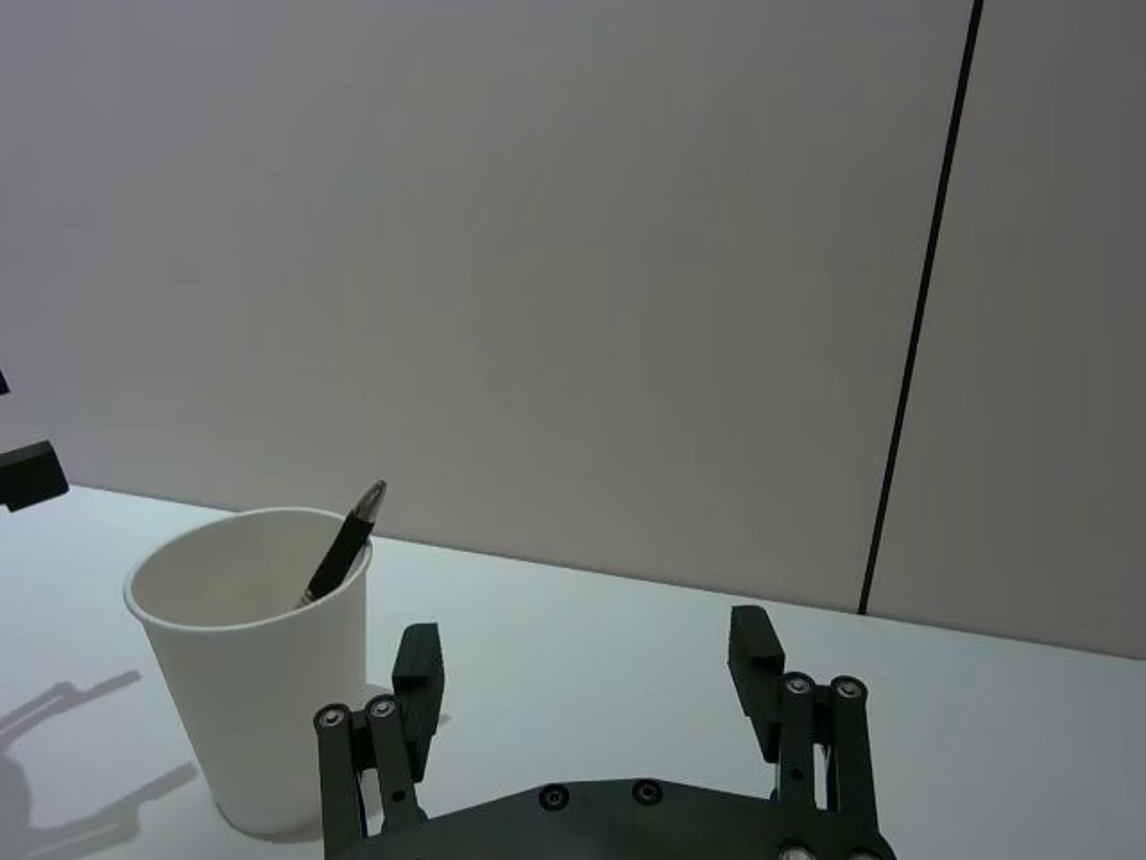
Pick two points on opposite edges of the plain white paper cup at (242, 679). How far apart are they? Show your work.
Actual size ~ 7.2 cm
Opposite edges: (177, 709), (364, 626)
Size in pixels = sqrt((364 - 177)**2 + (709 - 626)**2) = 205 px
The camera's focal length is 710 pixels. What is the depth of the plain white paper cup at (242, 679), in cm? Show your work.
Distance from the camera = focal length * actual size / size in pixels = 710 * 7.2 / 205 = 24.9 cm
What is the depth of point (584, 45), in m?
0.344
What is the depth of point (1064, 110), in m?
0.303
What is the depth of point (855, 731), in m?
0.132
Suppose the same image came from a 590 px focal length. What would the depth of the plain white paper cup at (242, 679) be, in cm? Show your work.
Distance from the camera = focal length * actual size / size in pixels = 590 * 7.2 / 205 = 20.7 cm
